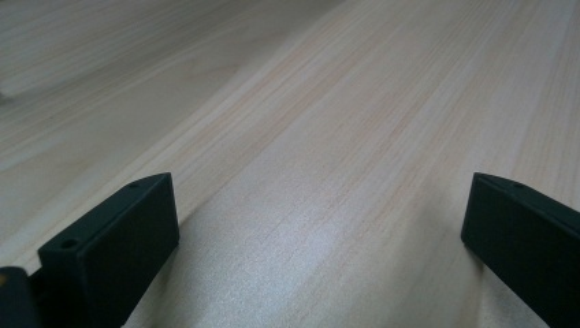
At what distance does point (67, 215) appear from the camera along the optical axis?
0.440 feet

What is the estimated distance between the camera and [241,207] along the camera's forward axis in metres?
0.133

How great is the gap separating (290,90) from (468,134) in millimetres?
104

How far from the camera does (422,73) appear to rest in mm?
196

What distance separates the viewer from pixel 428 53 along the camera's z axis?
8.29 inches

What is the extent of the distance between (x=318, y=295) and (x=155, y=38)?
0.237 metres

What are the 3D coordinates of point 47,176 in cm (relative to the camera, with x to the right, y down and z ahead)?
(-12.4, 0.6, 15.0)

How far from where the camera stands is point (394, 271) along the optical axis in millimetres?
112

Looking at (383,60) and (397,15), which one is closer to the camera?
(383,60)

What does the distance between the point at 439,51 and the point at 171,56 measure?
19.7 centimetres

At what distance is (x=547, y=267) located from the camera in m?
0.066

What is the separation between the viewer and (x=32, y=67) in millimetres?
222

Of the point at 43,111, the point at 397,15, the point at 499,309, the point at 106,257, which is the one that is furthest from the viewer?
the point at 397,15

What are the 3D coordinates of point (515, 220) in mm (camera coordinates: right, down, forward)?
(56, 14, 74)

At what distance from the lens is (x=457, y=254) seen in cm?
11.4

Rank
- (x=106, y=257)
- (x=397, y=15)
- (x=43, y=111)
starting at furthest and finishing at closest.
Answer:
(x=397, y=15) > (x=43, y=111) > (x=106, y=257)

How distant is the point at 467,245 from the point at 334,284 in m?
0.050

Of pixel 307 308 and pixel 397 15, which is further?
pixel 397 15

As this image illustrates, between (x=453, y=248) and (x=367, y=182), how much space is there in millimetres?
44

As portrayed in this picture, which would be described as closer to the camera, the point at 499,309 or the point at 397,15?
the point at 499,309

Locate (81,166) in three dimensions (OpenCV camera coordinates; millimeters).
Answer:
(-109, 1, 154)

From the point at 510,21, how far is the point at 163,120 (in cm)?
27.5

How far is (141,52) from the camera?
23.0cm
